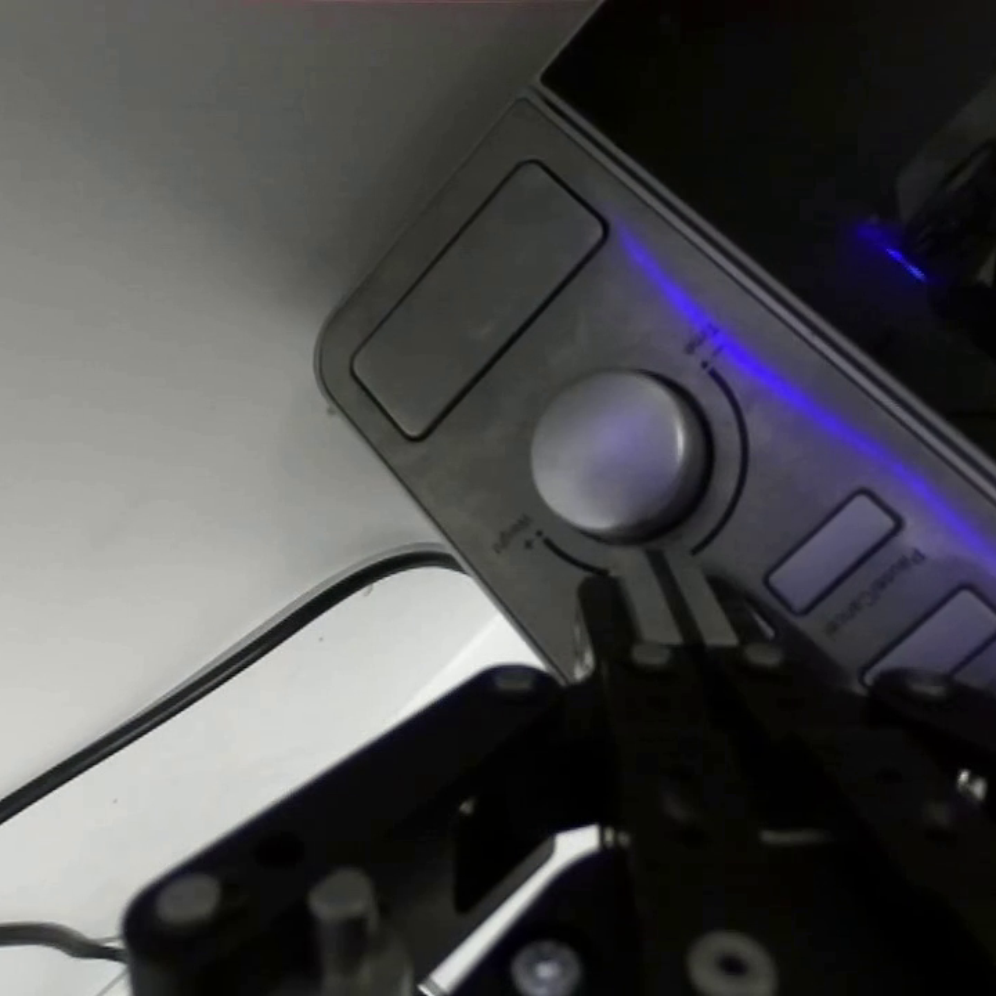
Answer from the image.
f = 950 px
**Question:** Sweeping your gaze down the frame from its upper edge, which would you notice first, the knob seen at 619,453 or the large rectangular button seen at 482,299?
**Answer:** The large rectangular button.

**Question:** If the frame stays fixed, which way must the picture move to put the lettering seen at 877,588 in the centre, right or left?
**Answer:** Left.

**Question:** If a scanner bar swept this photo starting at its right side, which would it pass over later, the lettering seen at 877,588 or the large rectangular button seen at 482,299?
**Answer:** The large rectangular button.

